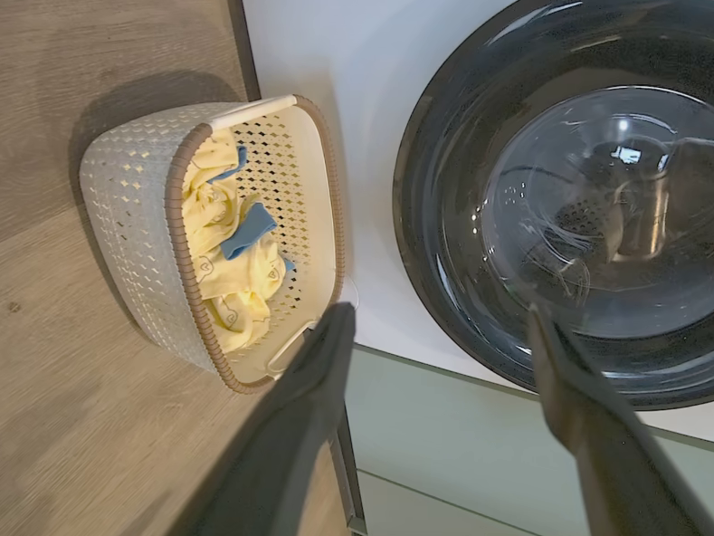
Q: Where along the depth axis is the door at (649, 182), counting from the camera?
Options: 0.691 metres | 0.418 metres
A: 0.418 metres
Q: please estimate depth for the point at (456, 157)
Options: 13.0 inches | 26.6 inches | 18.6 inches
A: 18.6 inches
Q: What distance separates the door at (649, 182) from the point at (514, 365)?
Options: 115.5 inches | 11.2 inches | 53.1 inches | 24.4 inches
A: 11.2 inches
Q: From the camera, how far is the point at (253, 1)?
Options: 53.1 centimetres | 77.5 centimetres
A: 53.1 centimetres
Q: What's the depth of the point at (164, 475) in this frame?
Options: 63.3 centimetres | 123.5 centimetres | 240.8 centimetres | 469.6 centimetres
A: 63.3 centimetres
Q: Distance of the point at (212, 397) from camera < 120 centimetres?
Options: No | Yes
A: Yes
